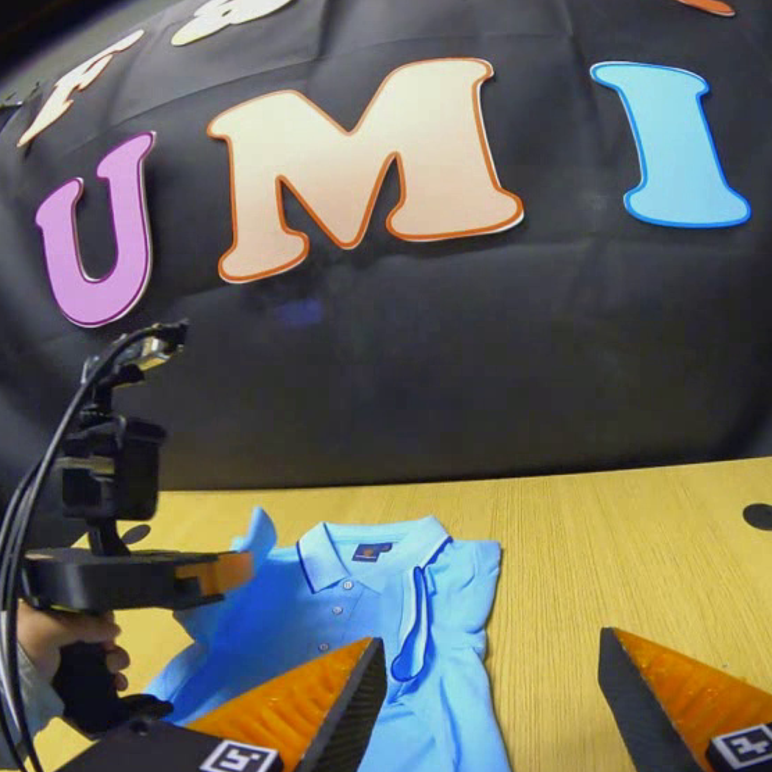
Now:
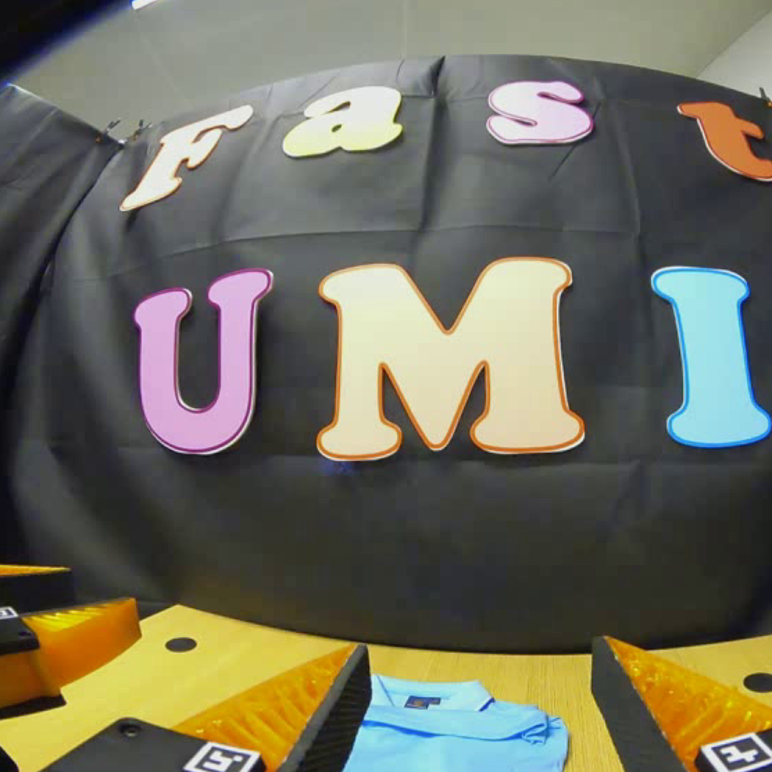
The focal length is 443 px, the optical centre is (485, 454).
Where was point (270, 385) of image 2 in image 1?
[165, 230]
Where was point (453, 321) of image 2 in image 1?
[356, 122]
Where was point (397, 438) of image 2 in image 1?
[304, 244]
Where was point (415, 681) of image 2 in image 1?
[366, 525]
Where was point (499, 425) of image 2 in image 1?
[419, 212]
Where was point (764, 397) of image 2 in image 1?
[739, 183]
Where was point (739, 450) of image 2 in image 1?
[715, 233]
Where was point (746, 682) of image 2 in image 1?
[746, 515]
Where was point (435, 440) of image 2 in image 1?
[347, 239]
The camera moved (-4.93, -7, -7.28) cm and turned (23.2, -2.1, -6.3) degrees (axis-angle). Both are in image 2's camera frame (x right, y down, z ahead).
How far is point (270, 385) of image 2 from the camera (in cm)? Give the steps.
Match in image 1: (165, 230)
Lens distortion: too large to triangulate
Estimated depth ≈ 57.0 cm
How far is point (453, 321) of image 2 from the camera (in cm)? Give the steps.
Match in image 1: (356, 122)
Lens distortion: too large to triangulate
Estimated depth ≈ 56.6 cm
